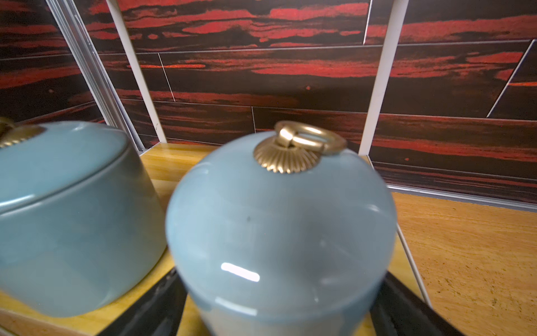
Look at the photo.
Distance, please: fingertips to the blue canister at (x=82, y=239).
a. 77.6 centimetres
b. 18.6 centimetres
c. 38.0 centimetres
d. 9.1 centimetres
d
